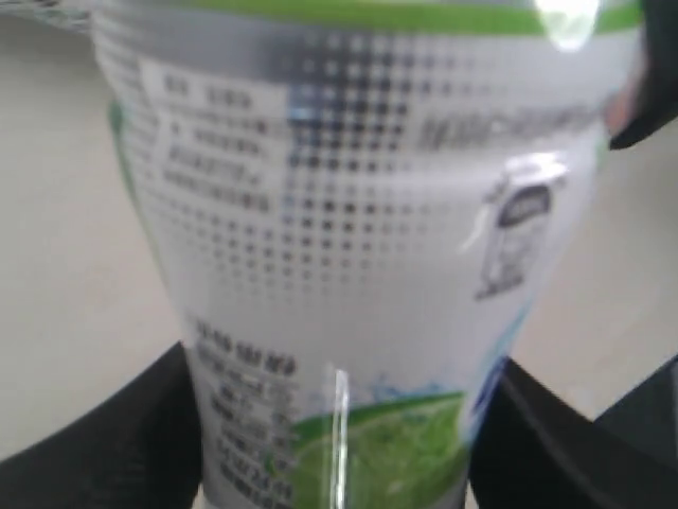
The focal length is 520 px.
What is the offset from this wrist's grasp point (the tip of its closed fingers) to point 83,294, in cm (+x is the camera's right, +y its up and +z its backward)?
(-12.8, 0.0, -14.2)

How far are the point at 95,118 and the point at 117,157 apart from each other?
21mm

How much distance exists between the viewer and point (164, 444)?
3.36 inches

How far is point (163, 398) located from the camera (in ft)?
0.28

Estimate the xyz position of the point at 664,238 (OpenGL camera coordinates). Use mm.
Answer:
(267, -6, -429)

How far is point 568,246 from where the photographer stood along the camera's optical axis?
0.39 m

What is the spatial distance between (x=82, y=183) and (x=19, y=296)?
0.199ft

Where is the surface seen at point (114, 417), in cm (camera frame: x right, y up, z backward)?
(-3.3, -2.8, -7.9)

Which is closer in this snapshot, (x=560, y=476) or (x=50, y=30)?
(x=560, y=476)

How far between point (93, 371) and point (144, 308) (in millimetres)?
39

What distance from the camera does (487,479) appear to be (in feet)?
0.32

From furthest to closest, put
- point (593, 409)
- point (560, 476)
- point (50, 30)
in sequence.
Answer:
point (593, 409) → point (50, 30) → point (560, 476)

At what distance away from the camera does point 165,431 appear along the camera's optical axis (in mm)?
85

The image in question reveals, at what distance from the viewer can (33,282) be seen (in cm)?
25.3

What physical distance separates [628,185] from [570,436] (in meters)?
0.39

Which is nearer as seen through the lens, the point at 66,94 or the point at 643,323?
the point at 66,94

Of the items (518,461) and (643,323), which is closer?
(518,461)

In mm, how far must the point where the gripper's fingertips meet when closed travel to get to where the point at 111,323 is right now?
190

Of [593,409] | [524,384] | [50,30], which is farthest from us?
[593,409]

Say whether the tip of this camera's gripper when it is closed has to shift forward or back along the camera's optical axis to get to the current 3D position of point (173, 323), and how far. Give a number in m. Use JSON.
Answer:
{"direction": "forward", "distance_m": 0.161}

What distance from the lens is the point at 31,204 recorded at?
0.25 meters

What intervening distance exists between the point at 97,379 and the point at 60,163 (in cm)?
10.9

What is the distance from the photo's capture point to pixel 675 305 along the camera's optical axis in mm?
444

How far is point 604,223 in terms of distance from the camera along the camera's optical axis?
400 millimetres

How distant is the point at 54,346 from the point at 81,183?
0.265ft

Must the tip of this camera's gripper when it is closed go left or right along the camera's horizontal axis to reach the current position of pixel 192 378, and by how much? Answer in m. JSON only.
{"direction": "left", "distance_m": 0.028}

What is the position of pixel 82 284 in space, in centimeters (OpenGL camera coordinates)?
(-12.7, -2.7, -26.1)
